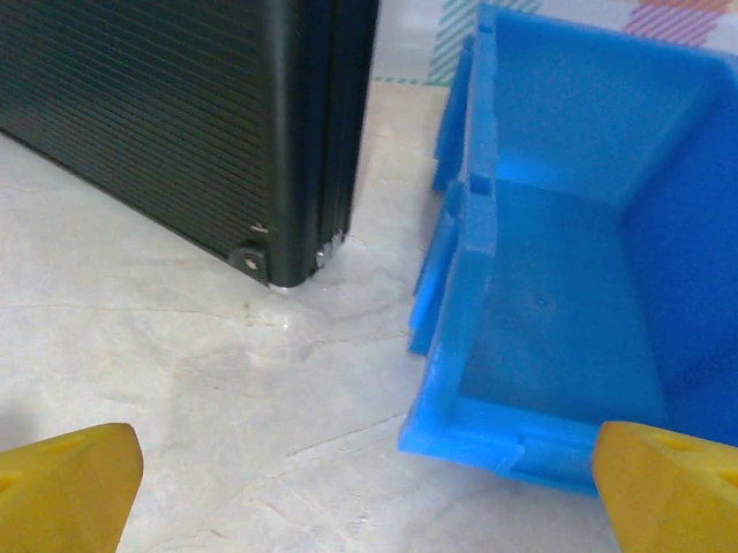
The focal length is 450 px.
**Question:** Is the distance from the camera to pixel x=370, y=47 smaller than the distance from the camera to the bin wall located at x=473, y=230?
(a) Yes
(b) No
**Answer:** (b)

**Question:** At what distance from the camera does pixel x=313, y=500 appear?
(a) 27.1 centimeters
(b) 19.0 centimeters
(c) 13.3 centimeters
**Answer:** (b)

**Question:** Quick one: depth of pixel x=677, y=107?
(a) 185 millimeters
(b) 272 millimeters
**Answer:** (b)

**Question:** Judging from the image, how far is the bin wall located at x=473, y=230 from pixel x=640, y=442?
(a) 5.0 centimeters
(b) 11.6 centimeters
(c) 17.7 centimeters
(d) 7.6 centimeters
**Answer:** (d)

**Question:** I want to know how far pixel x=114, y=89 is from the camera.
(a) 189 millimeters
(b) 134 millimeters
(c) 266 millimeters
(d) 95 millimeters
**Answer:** (a)

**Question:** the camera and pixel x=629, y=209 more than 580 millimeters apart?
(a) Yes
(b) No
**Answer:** (b)

